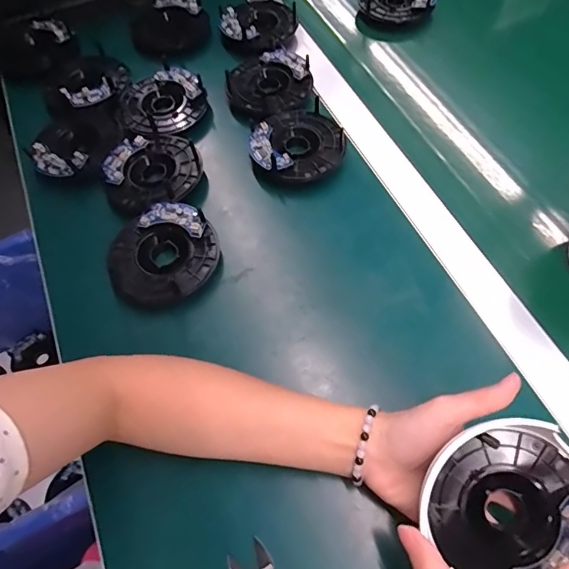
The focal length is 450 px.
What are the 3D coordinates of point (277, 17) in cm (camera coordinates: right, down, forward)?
(-0.9, -34.9, 59.2)

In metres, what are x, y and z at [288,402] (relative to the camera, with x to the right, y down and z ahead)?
(0.003, 0.084, 0.321)

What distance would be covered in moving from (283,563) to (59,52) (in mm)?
628

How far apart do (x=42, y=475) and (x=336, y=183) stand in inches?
13.80

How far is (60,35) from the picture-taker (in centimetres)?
58.6

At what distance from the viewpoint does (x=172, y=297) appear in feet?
1.353

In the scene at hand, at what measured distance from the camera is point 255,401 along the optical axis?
1.060 feet

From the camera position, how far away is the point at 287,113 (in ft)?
1.682

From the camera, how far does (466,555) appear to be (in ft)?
0.927

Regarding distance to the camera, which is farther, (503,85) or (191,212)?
(503,85)

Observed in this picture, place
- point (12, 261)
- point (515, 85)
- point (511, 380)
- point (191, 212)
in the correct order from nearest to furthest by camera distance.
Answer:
point (511, 380) → point (191, 212) → point (12, 261) → point (515, 85)

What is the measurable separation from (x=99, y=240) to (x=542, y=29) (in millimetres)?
822

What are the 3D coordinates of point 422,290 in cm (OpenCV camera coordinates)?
(12.2, 0.5, 40.1)

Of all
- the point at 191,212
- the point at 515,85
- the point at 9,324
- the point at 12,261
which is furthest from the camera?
the point at 515,85

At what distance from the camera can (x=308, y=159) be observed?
475 mm

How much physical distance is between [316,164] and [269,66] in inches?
6.39

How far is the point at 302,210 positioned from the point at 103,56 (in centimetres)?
38.6

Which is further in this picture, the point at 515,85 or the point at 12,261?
the point at 515,85

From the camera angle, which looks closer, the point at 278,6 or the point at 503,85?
the point at 278,6

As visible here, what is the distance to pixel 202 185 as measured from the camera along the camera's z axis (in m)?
0.485

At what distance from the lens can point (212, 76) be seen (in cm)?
53.7

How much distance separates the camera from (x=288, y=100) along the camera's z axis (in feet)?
1.717

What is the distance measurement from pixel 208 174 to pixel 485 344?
32.5 cm
